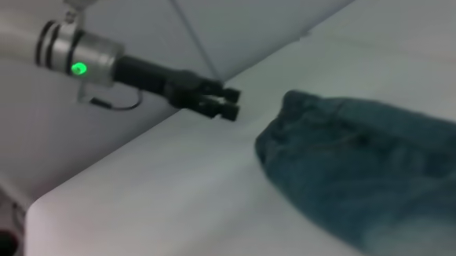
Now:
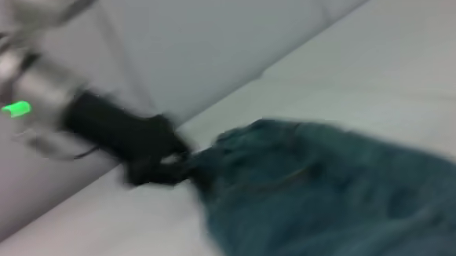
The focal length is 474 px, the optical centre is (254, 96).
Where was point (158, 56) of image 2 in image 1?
[210, 15]
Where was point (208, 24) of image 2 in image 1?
out of view
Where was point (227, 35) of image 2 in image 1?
out of view
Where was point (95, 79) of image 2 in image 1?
[154, 36]
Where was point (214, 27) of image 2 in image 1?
out of view
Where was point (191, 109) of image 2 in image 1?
[239, 65]
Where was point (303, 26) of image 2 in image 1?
out of view
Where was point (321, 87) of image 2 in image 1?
[362, 51]
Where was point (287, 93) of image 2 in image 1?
[330, 54]
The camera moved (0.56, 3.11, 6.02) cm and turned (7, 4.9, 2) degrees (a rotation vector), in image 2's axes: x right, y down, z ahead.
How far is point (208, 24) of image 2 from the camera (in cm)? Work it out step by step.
Same point in image 1: out of view, so can't triangulate
Depth ≈ 84.1 cm
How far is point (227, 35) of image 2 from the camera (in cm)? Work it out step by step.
Same point in image 1: out of view, so can't triangulate
Depth ≈ 86.2 cm
